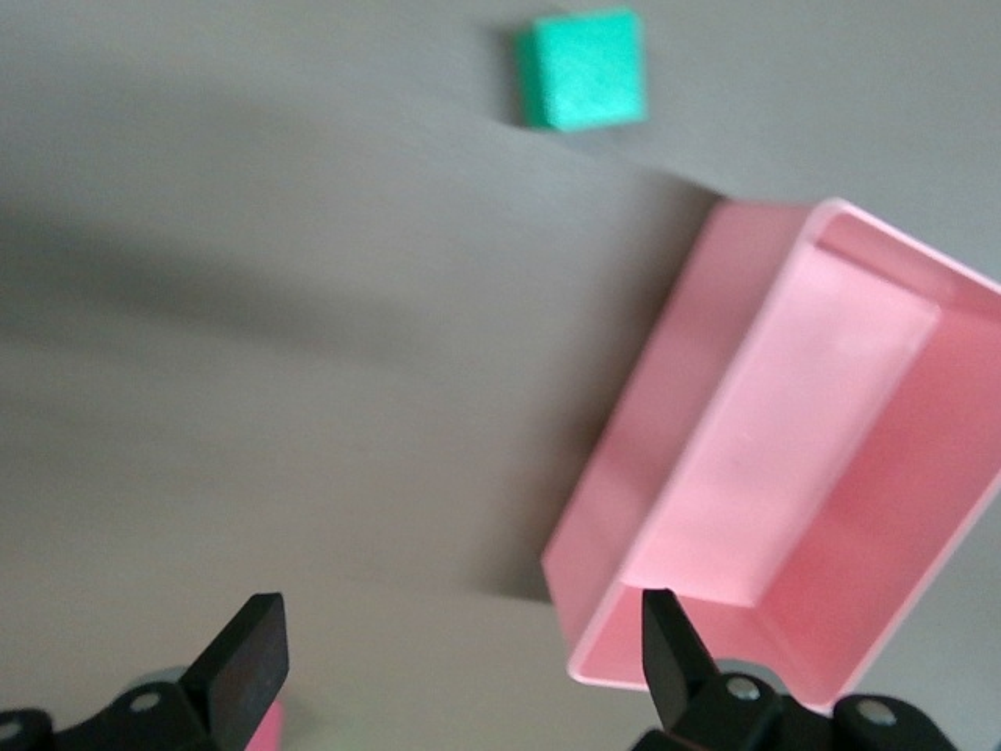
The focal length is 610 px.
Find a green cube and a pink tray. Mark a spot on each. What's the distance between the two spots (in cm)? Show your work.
Green cube: at (579, 61), depth ≈ 28.8 cm
Pink tray: at (798, 457), depth ≈ 48.4 cm
Difference across the image ≈ 29.4 cm
Depth difference = 48.4 − 28.8 = 19.6 cm
Straight-line distance = √(difference across the image² + depth difference²) = √(29.4² + 19.6²) = 35.3 cm
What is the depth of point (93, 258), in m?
0.320
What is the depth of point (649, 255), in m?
0.388
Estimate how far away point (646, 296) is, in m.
0.399
